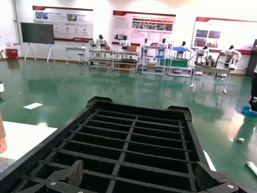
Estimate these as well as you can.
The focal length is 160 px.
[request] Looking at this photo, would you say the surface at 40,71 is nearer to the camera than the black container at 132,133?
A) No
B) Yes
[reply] A)
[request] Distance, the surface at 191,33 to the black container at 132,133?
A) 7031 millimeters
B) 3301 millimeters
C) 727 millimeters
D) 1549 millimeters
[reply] A)
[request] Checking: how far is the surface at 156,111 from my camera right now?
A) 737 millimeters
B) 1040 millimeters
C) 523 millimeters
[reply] C)
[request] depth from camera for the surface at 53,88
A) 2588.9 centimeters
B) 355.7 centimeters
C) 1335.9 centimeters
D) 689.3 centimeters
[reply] B)
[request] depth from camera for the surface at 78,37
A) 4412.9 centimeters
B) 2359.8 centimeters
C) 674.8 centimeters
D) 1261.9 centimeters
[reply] C)
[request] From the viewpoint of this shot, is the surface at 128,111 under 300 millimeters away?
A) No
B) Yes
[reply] A)
